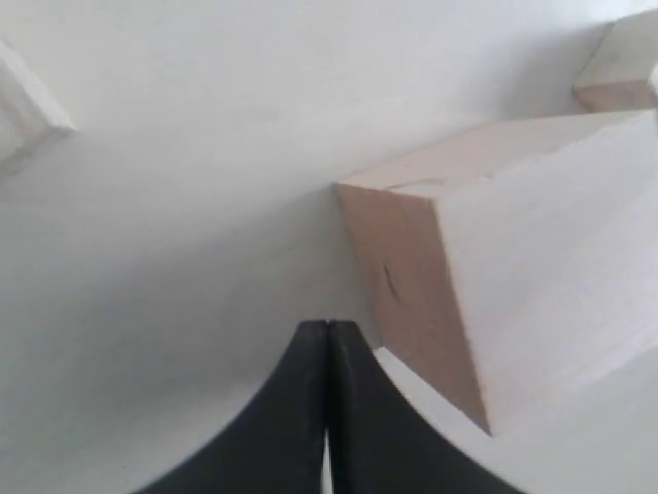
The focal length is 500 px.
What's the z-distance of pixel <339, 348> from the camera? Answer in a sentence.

I'd estimate 10 centimetres.

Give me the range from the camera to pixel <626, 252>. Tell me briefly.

16 centimetres.

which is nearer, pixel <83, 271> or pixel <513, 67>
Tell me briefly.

Looks like pixel <83, 271>.

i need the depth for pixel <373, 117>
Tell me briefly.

21 centimetres, roughly.

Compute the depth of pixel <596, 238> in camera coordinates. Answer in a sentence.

The camera is 15 centimetres from pixel <596, 238>.

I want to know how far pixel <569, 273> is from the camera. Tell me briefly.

Estimated at 15 centimetres.

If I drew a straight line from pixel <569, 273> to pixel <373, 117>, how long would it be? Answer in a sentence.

It comes to 10 centimetres.

